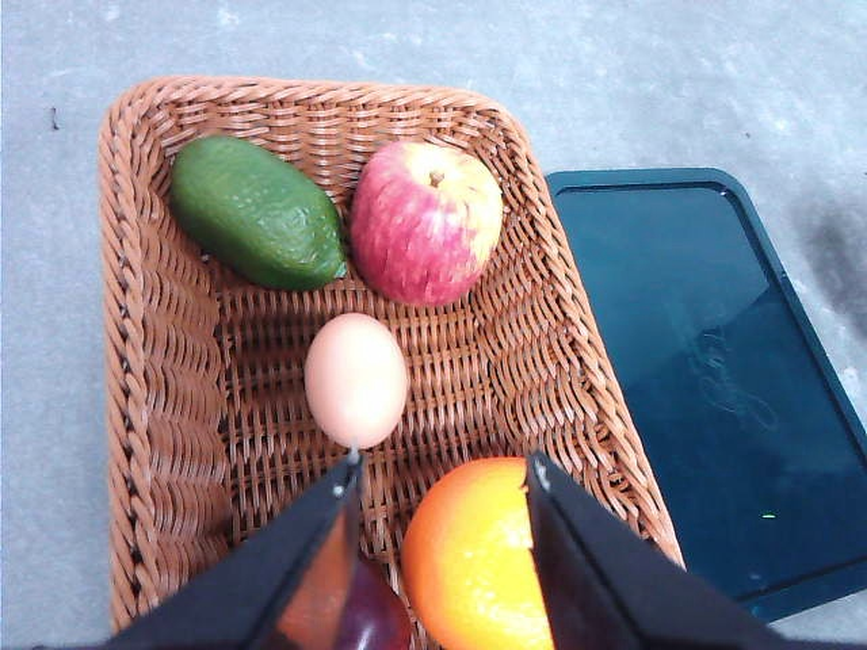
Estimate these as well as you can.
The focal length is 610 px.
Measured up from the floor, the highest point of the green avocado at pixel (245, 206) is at 6.8 cm.
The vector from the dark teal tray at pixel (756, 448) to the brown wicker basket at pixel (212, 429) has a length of 28.7 cm.
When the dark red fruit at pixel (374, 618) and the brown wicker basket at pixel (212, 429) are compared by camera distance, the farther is the brown wicker basket.
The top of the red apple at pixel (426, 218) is 8.3 cm above the floor.
